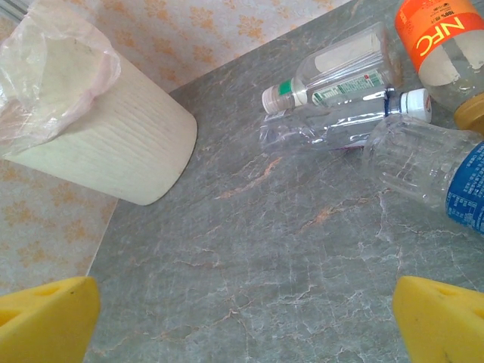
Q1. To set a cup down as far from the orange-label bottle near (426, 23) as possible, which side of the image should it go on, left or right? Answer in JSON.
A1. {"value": "left"}

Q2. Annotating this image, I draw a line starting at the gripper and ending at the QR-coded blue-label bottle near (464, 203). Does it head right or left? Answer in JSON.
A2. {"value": "right"}

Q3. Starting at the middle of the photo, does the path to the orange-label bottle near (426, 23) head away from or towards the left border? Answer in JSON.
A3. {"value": "away from"}

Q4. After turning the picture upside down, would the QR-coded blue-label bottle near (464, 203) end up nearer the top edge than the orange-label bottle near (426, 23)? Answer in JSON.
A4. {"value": "yes"}

